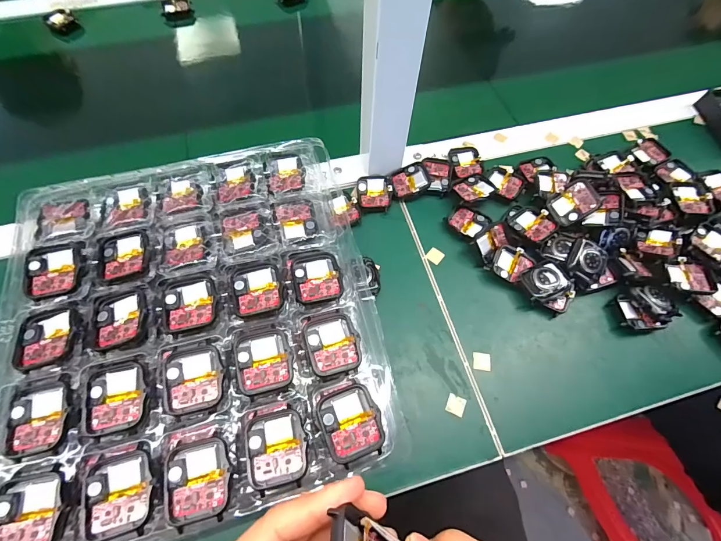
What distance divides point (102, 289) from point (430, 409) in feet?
0.923

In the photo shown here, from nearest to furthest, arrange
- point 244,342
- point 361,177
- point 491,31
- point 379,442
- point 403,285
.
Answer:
point 379,442, point 244,342, point 403,285, point 361,177, point 491,31

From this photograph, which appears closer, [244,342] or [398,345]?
[244,342]

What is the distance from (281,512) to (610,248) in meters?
0.378

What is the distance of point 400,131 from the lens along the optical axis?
0.353 m

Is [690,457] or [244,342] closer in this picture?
[244,342]

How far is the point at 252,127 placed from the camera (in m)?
0.485

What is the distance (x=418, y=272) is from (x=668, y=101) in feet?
1.471

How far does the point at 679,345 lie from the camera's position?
13.35 inches

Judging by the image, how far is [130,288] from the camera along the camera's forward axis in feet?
0.887

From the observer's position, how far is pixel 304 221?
32.1 cm

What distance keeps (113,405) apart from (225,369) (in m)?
0.074

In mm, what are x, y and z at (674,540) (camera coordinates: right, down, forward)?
(824, 708, 924)

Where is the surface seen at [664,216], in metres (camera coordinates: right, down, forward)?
(0.312, -0.055, 0.362)

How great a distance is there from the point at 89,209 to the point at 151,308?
0.132 metres

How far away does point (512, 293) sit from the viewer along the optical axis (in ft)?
1.145

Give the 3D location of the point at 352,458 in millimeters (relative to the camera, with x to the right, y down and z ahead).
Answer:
(-5, 121, 226)

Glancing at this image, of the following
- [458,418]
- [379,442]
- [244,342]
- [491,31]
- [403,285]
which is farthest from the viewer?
[491,31]

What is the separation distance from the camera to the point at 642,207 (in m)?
0.366

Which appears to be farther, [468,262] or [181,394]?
[468,262]

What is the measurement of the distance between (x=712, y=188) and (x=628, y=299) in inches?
7.05

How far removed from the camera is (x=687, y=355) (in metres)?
0.339

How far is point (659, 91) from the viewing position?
1.853 ft
